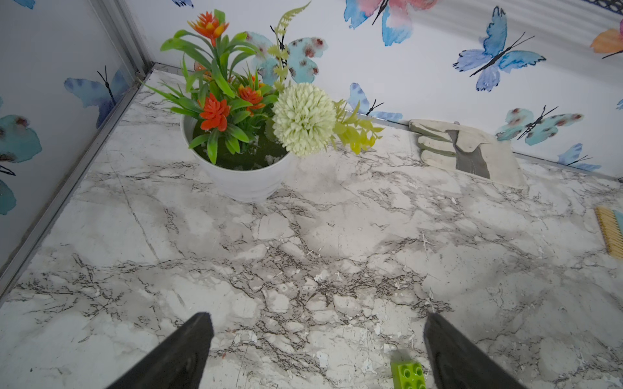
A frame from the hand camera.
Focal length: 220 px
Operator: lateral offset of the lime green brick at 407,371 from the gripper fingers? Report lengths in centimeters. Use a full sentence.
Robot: In the left-right direction, the lime green brick at 407,371 is displaced from the claw by 11.3 cm to the right.
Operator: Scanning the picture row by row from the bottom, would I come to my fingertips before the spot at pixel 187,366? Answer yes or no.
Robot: No.
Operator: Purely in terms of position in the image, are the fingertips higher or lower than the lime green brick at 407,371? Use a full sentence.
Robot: The fingertips are higher in the image.
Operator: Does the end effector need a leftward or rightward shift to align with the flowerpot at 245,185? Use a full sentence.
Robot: To grasp the flowerpot at 245,185, the jaws have to slide left.
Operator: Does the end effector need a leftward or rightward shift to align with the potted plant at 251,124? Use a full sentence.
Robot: Measured against the claw, the potted plant at 251,124 lies left.
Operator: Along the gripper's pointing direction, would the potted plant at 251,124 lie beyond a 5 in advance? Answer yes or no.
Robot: Yes
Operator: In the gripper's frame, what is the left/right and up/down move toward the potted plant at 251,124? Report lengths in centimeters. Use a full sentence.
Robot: The in-plane displacement from the gripper axis to the potted plant at 251,124 amounts to 6.5 cm to the left and 4.9 cm up.
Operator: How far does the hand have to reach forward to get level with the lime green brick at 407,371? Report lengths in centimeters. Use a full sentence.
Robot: Only counting the approach direction, the lime green brick at 407,371 is forward of the fingertip plane by 8.4 cm.
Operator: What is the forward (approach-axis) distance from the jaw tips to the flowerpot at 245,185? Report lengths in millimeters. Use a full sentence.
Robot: Along the tool axis, the flowerpot at 245,185 sits beyond the tool tip by 169 mm.
